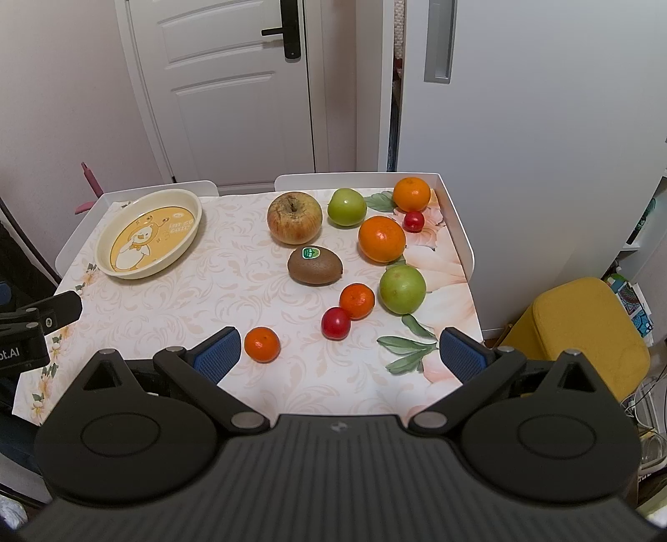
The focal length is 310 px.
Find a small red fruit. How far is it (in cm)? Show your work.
Pixel: (334, 320)
Endpoints: (335, 307), (335, 339)
Apparent size = 339 - 307 = 32 px
Real size: about 3.3 cm
Distance from the camera = focal length * real size / apparent size = 310 * 3.3 / 32 = 32.0 cm
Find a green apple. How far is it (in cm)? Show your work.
Pixel: (346, 209)
Endpoints: (339, 225), (356, 191)
Apparent size = sqrt((356 - 339)^2 + (225 - 191)^2) = 38 px
Real size: about 5.3 cm
Distance from the camera = focal length * real size / apparent size = 310 * 5.3 / 38 = 43.2 cm
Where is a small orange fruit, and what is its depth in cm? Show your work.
Pixel: (411, 192)
Endpoints: (392, 194), (430, 194)
Apparent size = 430 - 392 = 38 px
Real size: about 5.8 cm
Distance from the camera = focal length * real size / apparent size = 310 * 5.8 / 38 = 47.3 cm
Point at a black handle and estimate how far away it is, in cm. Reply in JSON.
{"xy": [295, 44], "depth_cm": 99.3}
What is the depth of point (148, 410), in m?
0.052
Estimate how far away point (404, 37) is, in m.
0.385
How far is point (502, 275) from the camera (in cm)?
81.1
